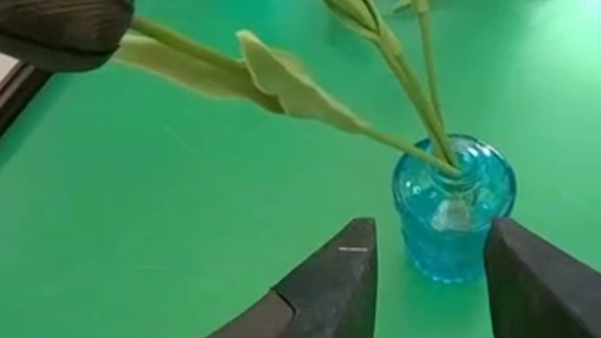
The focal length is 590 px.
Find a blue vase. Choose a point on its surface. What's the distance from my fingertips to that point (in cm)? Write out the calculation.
Where the fingertips would meet: pixel (432, 247), depth: about 11.0 cm
Blue vase: pixel (448, 205), depth: about 32.7 cm
Ahead = object depth - fingertip depth = 32.7 - 11.0 = 21.7 cm
Right of the fingertips: about 2.9 cm
Down from the fingertips: about 1.4 cm
Distance = sqrt(ahead^2 + right^2 + down^2) = sqrt(21.7^2 + 2.9^2 + 1.4^2) = 21.9 cm
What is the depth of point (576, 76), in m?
0.492
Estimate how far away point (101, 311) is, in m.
0.387
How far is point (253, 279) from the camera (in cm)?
39.6
